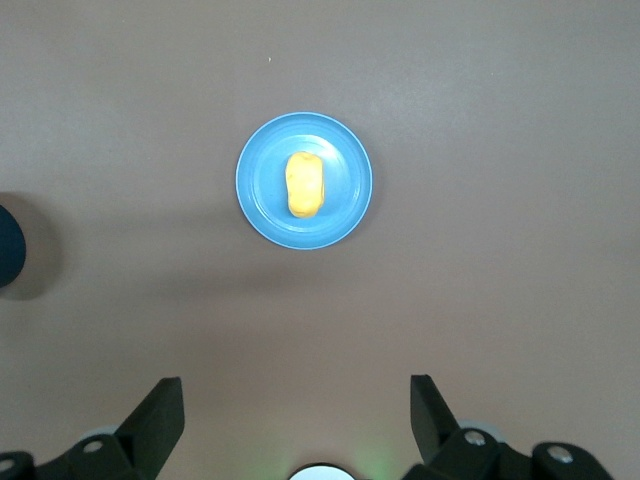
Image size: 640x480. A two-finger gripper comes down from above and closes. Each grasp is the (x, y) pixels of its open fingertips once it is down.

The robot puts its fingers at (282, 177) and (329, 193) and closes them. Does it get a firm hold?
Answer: Yes

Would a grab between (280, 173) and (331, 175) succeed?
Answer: Yes

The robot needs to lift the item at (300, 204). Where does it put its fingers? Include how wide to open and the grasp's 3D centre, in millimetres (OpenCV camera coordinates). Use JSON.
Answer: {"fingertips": [[281, 184], [329, 184]], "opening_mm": 69, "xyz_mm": [-24, -82, 556]}

